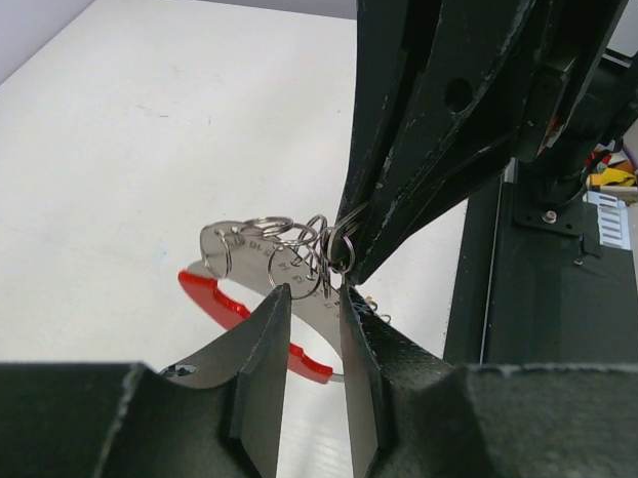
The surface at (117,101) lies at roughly 22.5 inches from the camera.
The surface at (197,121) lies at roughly 21.2 inches from the camera.
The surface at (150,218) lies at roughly 17.9 inches from the camera.
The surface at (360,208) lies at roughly 5.7 inches from the camera.
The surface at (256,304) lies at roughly 15.5 inches from the camera.
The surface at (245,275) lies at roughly 6.8 inches from the camera.
